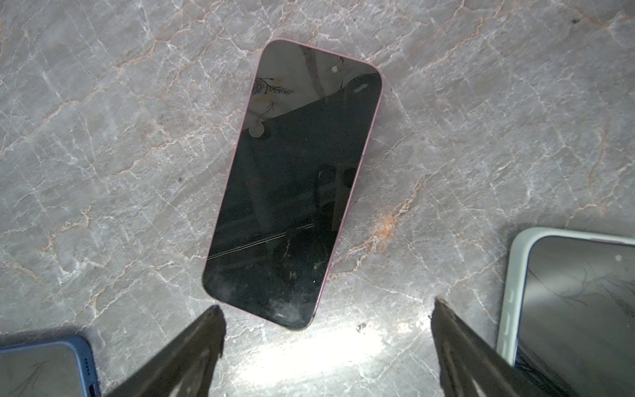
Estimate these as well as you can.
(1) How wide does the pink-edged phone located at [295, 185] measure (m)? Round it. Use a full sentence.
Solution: Width-wise, the pink-edged phone located at [295, 185] comes in at 0.07 m.
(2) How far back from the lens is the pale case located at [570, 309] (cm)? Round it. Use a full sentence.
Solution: The pale case located at [570, 309] appears at a camera distance of 12 cm.
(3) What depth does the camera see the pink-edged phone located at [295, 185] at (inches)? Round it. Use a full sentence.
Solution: Looking through the camera, the pink-edged phone located at [295, 185] is about 5 in away.
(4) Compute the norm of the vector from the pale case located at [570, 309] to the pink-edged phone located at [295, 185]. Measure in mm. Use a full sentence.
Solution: The real-world distance between the pale case located at [570, 309] and the pink-edged phone located at [295, 185] is approximately 157 mm.
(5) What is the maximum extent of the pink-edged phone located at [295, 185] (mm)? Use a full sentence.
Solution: Measured end to end, the pink-edged phone located at [295, 185] is approximately 146 mm.
